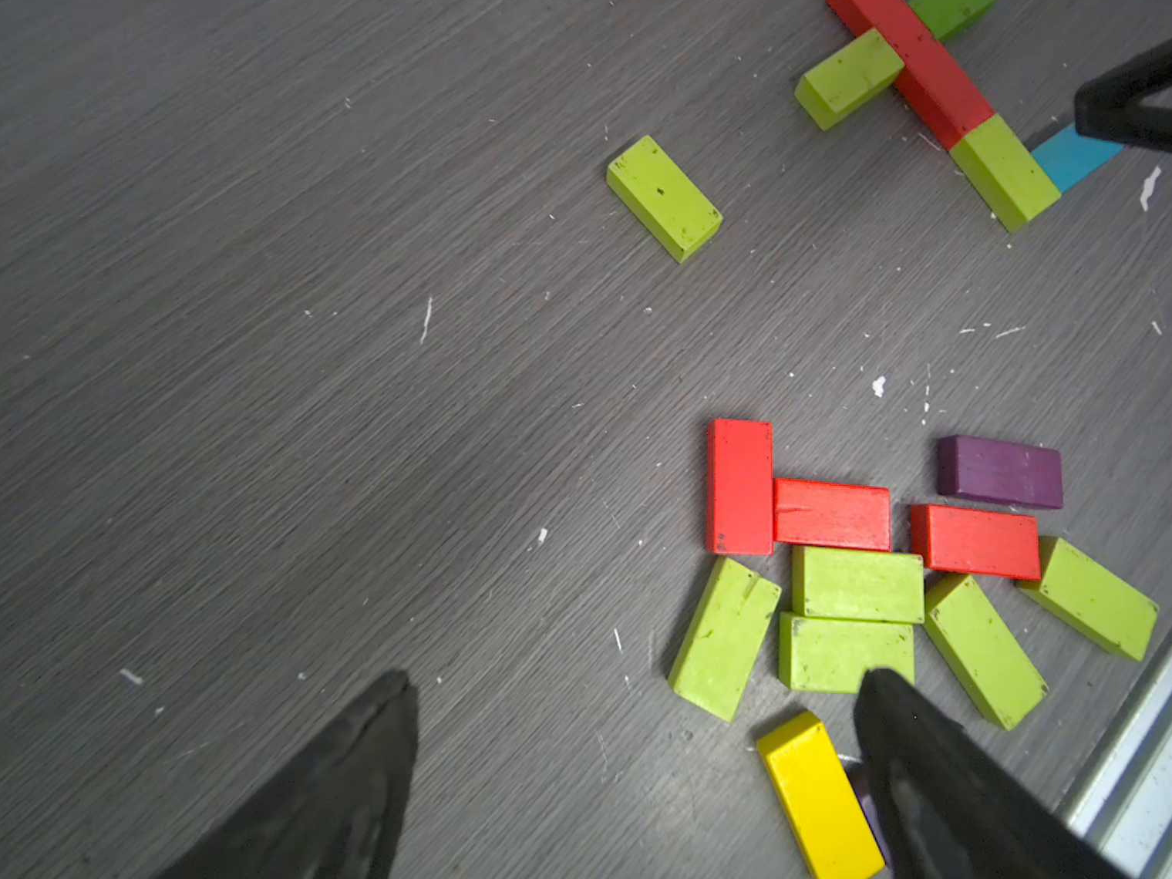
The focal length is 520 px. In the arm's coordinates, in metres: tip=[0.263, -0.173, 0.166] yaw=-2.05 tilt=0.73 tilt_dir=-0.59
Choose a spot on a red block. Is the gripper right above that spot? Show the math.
Red block: pixel (823, 513)
Spot straight below the gripper: (599, 612)
Error right in the picture ≈ 0.106 m
Error up in the picture ≈ 0.041 m
Picture right, in the arm's axes = (cos(yaw), sin(yaw)) = (cos(-2.05), sin(-2.05)) = (-0.461, -0.887)
Picture up, in the arm's axes = (-sin(yaw), cos(yaw)) = (0.887, -0.461)
Move = error right × picture right + error up × picture up = 0.106 × (-0.461, -0.887) + 0.041 × (0.887, -0.461) = (-0.012, -0.113) m
New position = tip + move = (0.263, -0.173) + (-0.012, -0.113) = (0.251, -0.286) m
Length of the move = √((-0.012)² + (-0.113)²) = 0.114 m
Lined up (within 0.02 m)? 0.114 ≥ 0.02, so no
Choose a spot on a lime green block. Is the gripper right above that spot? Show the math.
Lime green block: pixel (993, 668)
Spot straight below the gripper: (599, 612)
Error right in the picture ≈ 0.183 m
Error up in the picture ≈ -0.024 m
Picture right, in the arm's axes = (cos(yaw), sin(yaw)) = (cos(-2.05), sin(-2.05)) = (-0.461, -0.887)
Picture up, in the arm's axes = (-sin(yaw), cos(yaw)) = (0.887, -0.461)
Move = error right × picture right + error up × picture up = 0.183 × (-0.461, -0.887) + (-0.024) × (0.887, -0.461) = (-0.106, -0.151) m
New position = tip + move = (0.263, -0.173) + (-0.106, -0.151) = (0.157, -0.324) m
Length of the move = √((-0.106)² + (-0.151)²) = 0.184 m
Lined up (within 0.02 m)? 0.184 ≥ 0.02, so no
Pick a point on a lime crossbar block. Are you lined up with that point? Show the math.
Lime crossbar block: pixel (741, 597)
Spot straight below the gripper: (599, 612)
Error right in the picture ≈ 0.064 m
Error up in the picture ≈ 0.007 m
Picture right, in the arm's axes = (cos(yaw), sin(yaw)) = (cos(-2.05), sin(-2.05)) = (-0.461, -0.887)
Picture up, in the arm's axes = (-sin(yaw), cos(yaw)) = (0.887, -0.461)
Move = error right × picture right + error up × picture up = 0.064 × (-0.461, -0.887) + 0.007 × (0.887, -0.461) = (-0.023, -0.060) m
New position = tip + move = (0.263, -0.173) + (-0.023, -0.060) = (0.240, -0.233) m
Length of the move = √((-0.023)² + (-0.060)²) = 0.064 m
Lined up (within 0.02 m)? 0.064 ≥ 0.02, so no
